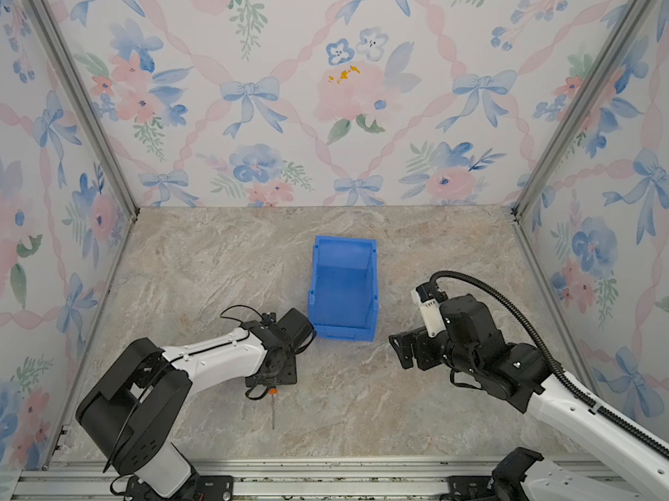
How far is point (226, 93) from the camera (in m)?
0.977
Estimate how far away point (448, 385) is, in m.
0.893
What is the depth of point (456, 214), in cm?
122.1
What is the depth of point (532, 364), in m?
0.550
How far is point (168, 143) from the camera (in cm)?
108.4
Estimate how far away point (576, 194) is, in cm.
102.3
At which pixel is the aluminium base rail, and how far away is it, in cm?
(266, 492), 77.5 cm
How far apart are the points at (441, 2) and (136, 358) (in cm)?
86.6
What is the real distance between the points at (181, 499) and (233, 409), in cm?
22.3
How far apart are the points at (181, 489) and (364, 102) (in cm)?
89.5
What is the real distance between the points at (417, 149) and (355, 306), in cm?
45.7
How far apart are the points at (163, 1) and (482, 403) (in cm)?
107.2
